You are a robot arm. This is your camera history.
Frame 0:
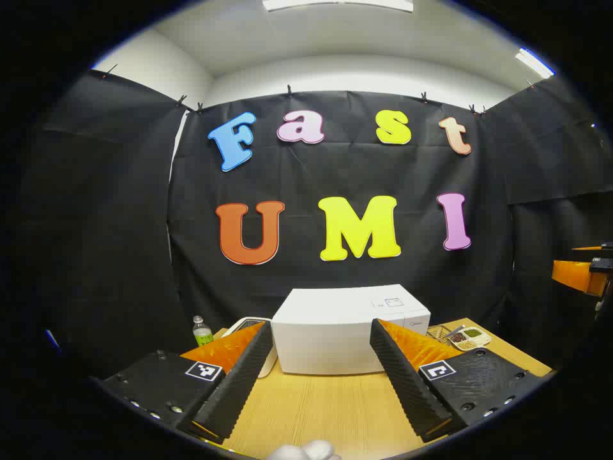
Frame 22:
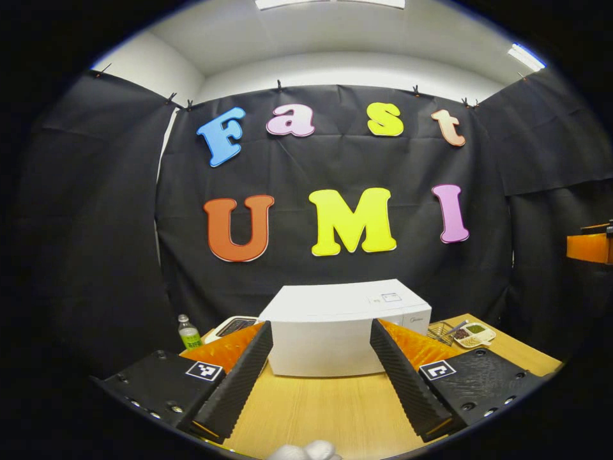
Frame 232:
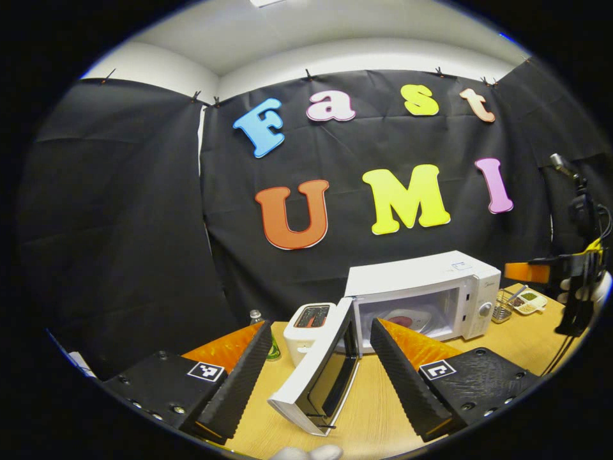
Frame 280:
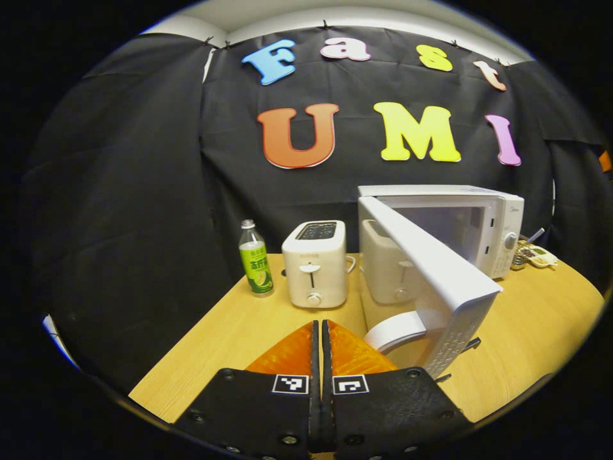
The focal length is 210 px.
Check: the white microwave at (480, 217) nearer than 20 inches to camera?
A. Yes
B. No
A
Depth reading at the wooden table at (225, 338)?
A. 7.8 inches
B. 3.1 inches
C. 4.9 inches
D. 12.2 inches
D
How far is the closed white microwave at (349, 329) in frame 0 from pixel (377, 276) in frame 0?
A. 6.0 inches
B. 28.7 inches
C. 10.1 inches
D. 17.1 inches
D
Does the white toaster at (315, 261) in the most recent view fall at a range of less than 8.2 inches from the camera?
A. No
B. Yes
A
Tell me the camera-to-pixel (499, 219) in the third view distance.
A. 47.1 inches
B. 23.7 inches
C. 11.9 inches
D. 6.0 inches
B
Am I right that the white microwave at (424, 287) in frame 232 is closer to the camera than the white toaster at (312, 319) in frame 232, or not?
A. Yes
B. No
A
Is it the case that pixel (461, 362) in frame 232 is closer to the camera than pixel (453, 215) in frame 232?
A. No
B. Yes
B
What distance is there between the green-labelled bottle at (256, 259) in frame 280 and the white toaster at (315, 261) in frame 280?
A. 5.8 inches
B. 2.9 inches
A
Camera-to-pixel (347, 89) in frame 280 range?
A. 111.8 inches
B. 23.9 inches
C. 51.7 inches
B
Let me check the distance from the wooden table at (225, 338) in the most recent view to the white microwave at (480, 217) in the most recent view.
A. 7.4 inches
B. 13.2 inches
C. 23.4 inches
C
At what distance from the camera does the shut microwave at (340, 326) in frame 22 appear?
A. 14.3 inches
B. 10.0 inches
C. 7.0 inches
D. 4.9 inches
A
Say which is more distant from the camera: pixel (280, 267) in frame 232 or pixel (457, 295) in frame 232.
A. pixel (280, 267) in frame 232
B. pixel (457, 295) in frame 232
A
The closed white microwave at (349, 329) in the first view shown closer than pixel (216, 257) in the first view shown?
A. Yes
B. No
A
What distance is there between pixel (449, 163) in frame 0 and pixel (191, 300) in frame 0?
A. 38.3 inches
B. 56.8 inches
B
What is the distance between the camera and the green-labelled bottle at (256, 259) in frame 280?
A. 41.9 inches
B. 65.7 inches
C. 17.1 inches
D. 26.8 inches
C
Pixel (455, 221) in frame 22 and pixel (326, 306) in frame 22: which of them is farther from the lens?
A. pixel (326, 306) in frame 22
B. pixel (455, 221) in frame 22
B
